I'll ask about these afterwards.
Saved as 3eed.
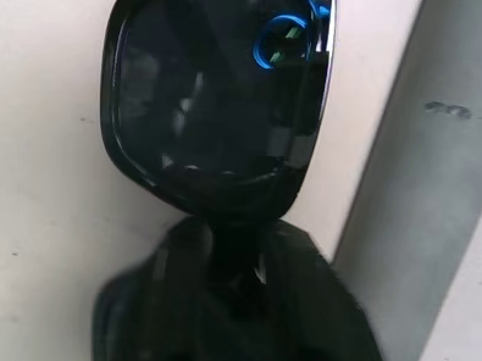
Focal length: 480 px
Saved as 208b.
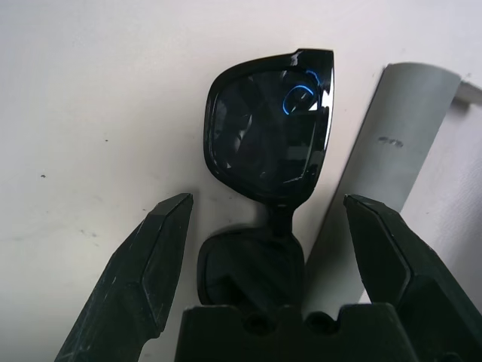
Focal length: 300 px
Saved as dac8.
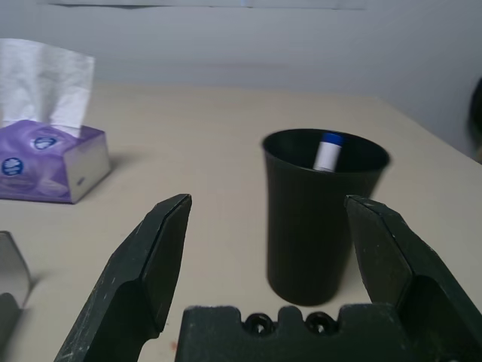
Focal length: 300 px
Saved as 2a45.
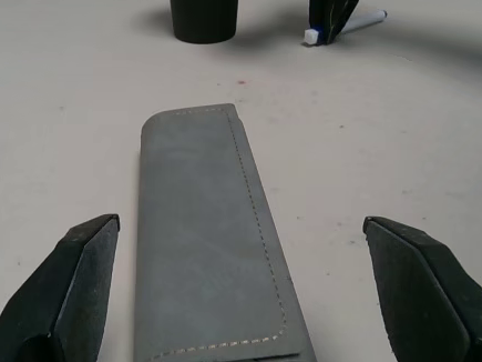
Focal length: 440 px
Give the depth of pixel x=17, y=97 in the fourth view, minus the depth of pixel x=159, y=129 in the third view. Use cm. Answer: -28.9
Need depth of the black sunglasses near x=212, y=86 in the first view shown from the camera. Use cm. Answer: 11.3
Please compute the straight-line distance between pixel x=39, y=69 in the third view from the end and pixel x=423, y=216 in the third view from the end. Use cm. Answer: 20.2
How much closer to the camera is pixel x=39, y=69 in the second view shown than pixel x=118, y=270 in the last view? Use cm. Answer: 7.6
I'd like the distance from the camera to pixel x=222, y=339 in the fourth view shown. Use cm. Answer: 13.8
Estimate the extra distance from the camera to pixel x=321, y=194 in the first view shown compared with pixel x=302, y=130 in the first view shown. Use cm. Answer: 2.6
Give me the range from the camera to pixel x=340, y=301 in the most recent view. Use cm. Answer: 18.1
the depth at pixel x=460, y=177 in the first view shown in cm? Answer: 12.3
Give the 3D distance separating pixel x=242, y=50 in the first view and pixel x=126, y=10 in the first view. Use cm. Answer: 2.8
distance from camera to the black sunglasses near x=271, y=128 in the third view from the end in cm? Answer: 11.5
